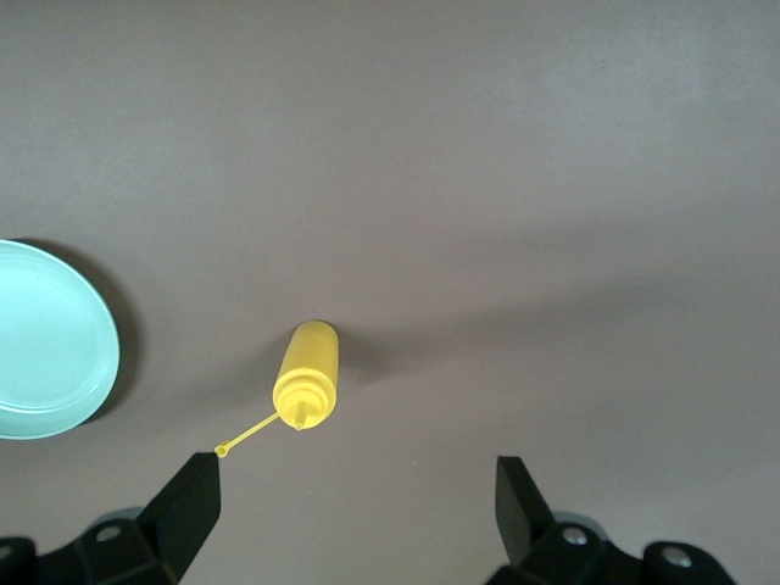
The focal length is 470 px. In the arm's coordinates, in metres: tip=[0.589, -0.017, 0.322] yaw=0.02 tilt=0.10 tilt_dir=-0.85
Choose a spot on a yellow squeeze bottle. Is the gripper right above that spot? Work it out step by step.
Yellow squeeze bottle: at (305, 389)
Spot straight below the gripper: (357, 291)
Gap right in the picture ≈ -0.040 m
Gap up in the picture ≈ -0.044 m
Picture right, in the arm's axes = (cos(yaw), sin(yaw)) = (cos(0.02), sin(0.02)) = (1.000, 0.020)
Picture up, in the arm's axes = (-sin(yaw), cos(yaw)) = (-0.020, 1.000)
Move = gap right * picture right + gap up * picture up = -0.040 * (1.000, 0.020) + (-0.044) * (-0.020, 1.000) = (-0.039, -0.045) m
Target = tip + move = (0.589, -0.017) + (-0.039, -0.045) = (0.550, -0.062) m
Length of the move = sqrt((-0.039)^2 + (-0.045)^2) = 0.060 m
Lined up (within 0.02 m)? 0.060 >= 0.02, so no
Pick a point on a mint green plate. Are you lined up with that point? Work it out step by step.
Mint green plate: at (57, 329)
Spot straight below the gripper: (357, 291)
Gap right in the picture ≈ -0.297 m
Gap up in the picture ≈ -0.031 m
Picture right, in the arm's axes = (cos(yaw), sin(yaw)) = (cos(0.02), sin(0.02)) = (1.000, 0.020)
Picture up, in the arm's axes = (-sin(yaw), cos(yaw)) = (-0.020, 1.000)
Move = gap right * picture right + gap up * picture up = -0.297 * (1.000, 0.020) + (-0.031) * (-0.020, 1.000) = (-0.296, -0.037) m
Target = tip + move = (0.589, -0.017) + (-0.296, -0.037) = (0.293, -0.054) m
Length of the move = sqrt((-0.296)^2 + (-0.037)^2) = 0.298 m
Lined up (within 0.02 m)? 0.298 >= 0.02, so no
